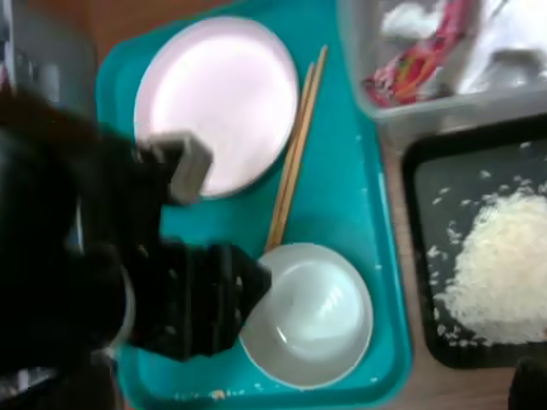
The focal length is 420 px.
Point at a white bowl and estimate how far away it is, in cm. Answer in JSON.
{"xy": [306, 331], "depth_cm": 38.8}
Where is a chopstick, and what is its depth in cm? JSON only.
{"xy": [315, 70], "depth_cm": 41.1}
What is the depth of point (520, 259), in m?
0.344
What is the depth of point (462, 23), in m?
0.328
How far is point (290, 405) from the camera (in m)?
0.380
